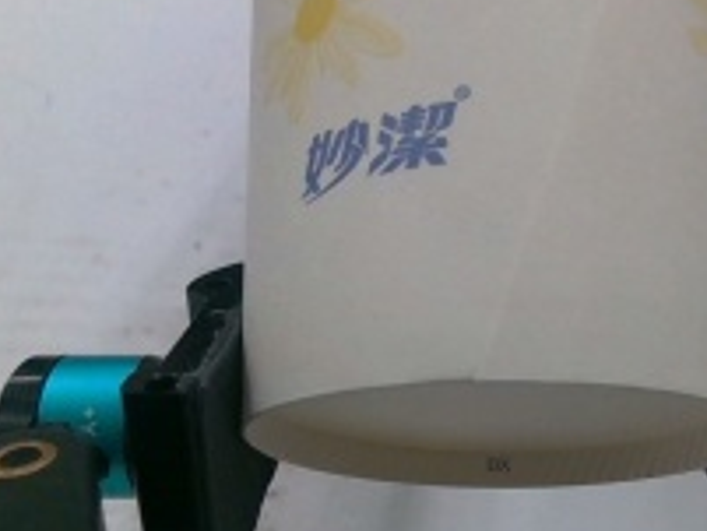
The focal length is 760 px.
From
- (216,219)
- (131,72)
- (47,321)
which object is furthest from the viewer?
(131,72)

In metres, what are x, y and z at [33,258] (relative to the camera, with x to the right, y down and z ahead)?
(-0.117, -0.002, 0.291)

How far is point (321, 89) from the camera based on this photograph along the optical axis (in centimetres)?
6.5

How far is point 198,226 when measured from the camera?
308 millimetres

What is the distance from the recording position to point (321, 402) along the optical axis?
6.2 centimetres

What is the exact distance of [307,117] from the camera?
2.59 inches

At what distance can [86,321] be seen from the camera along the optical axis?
26.2 centimetres

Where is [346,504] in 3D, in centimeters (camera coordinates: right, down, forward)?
(-0.2, 6.4, 20.0)

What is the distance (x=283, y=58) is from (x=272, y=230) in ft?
0.05

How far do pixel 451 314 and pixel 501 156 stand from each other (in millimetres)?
13

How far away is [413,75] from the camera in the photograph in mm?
61

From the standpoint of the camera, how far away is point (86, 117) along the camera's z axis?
1.232 feet

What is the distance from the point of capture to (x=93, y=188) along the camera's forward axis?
1.087ft

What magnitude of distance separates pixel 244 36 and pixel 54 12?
11.6 centimetres

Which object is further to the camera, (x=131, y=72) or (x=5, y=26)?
(x=5, y=26)

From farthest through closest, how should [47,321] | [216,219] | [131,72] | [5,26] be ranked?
[5,26], [131,72], [216,219], [47,321]

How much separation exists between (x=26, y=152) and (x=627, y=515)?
0.29m

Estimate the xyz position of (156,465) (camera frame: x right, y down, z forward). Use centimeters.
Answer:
(-1.7, 1.7, 6.5)

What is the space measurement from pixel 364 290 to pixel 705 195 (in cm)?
2.9

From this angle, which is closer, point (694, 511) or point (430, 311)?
point (430, 311)

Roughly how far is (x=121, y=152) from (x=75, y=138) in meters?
0.03

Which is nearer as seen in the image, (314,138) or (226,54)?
(314,138)

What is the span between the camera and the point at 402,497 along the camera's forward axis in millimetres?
201
